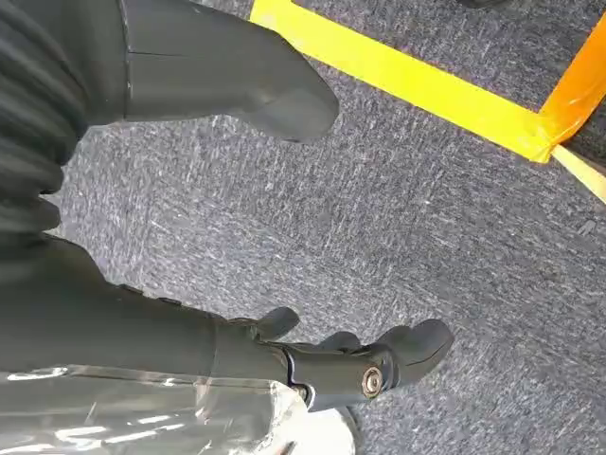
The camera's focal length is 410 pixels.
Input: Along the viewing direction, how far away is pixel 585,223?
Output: around 531 millimetres
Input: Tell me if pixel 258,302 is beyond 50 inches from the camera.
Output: no
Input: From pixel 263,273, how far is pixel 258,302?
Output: around 69 millimetres
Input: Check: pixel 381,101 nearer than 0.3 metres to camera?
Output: no
